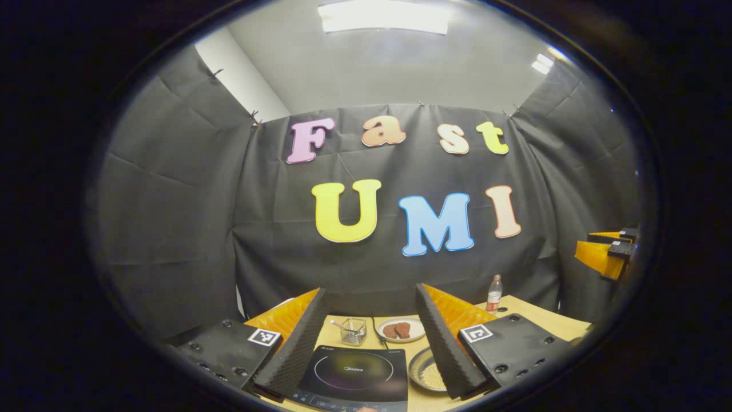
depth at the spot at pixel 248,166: 98.7cm.
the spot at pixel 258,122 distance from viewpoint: 118.4cm.
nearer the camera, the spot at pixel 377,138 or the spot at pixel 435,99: The spot at pixel 377,138.
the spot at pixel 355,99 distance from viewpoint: 228.4cm.
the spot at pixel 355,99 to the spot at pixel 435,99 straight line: 118.0cm.
